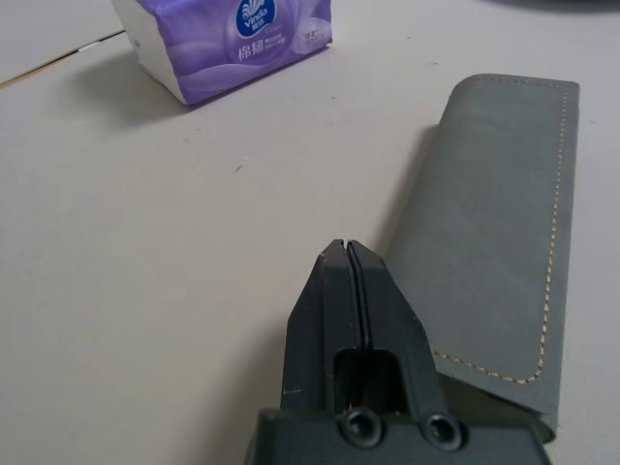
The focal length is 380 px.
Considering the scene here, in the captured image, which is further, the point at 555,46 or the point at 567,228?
the point at 555,46

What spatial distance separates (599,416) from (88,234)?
22.1 centimetres

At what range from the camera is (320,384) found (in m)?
0.074

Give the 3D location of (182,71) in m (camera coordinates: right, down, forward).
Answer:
(-0.075, -0.097, 0.223)

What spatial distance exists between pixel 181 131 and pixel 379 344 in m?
0.199

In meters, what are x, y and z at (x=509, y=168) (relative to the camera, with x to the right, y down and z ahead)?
(0.081, -0.028, 0.155)

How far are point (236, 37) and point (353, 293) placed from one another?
0.199 m

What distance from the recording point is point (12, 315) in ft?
0.533

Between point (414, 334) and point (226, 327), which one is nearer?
point (414, 334)

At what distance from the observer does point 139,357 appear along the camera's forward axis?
147 mm

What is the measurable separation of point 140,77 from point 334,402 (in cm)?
28.5

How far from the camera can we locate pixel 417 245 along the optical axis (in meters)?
0.135

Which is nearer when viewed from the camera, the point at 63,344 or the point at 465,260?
the point at 465,260

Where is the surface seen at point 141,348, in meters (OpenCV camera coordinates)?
(-0.066, 0.044, 0.149)

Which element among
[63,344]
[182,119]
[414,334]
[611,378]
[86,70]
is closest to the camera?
[414,334]

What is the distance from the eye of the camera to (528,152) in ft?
0.524

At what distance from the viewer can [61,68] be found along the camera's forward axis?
0.972ft

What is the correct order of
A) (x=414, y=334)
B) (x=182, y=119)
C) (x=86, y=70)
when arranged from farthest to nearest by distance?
(x=86, y=70)
(x=182, y=119)
(x=414, y=334)

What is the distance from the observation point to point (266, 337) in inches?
5.82

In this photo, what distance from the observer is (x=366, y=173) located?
19.8cm

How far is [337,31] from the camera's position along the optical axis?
0.298 m

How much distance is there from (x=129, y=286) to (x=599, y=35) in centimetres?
33.9

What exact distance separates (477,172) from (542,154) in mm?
31
